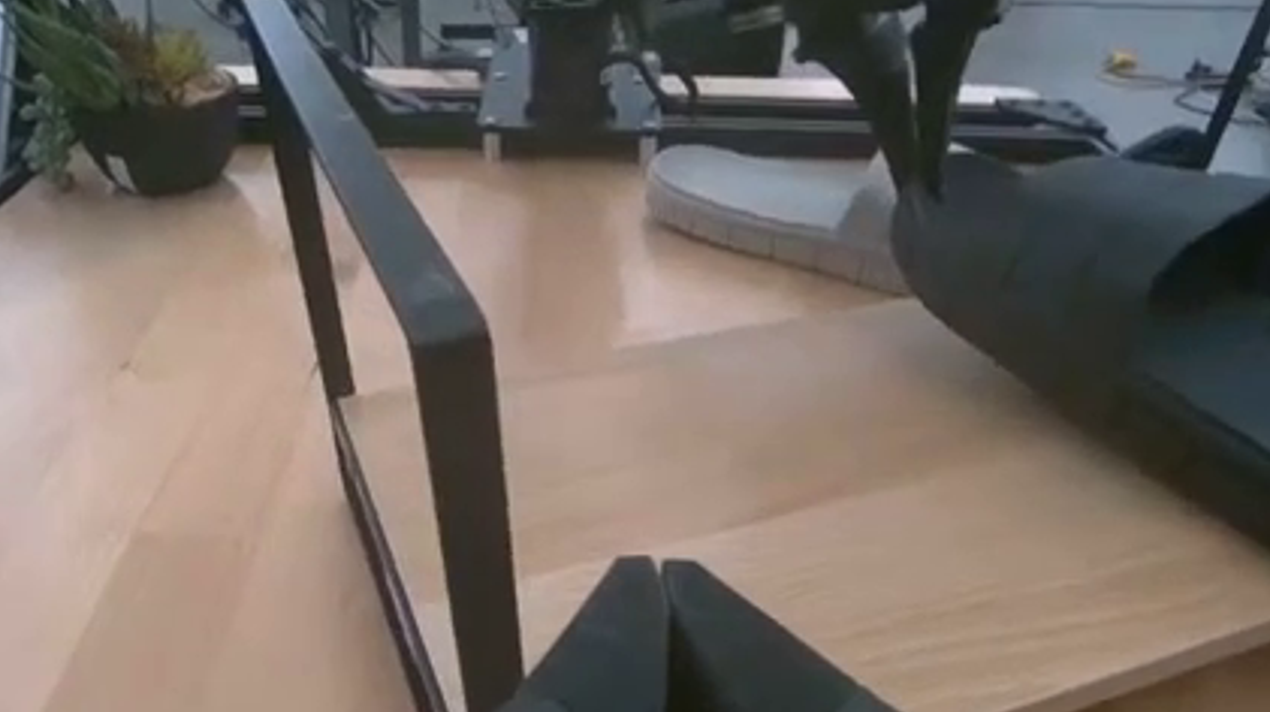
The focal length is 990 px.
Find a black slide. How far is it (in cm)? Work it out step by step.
Position in the image: (1205, 306)
Opposite edges: (1199, 501), (1244, 179)
Apparent size = sqrt((1244 - 1199)^2 + (501 - 179)^2) = 325 px
True size ≈ 10.7 cm
Depth = focal length * true size / apparent size = 990 * 10.7 / 325 = 32.6 cm
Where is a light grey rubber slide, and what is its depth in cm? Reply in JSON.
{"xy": [794, 212], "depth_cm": 54.6}
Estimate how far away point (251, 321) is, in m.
0.482
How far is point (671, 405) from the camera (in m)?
0.350
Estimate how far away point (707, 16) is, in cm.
38.4
